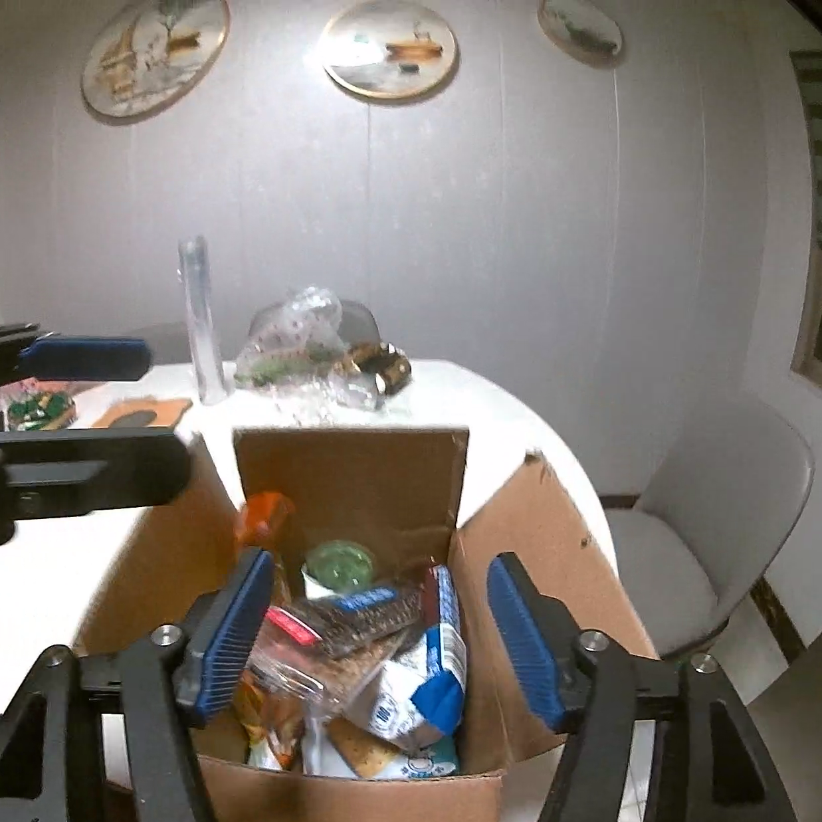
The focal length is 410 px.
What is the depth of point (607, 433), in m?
1.408
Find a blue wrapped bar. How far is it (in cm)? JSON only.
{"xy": [446, 655], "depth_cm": 16.8}
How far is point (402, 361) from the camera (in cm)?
74.3
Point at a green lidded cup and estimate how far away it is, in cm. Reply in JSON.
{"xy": [340, 562], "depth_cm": 26.5}
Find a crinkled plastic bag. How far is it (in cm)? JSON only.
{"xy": [300, 346], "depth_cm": 63.8}
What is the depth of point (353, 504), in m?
0.246
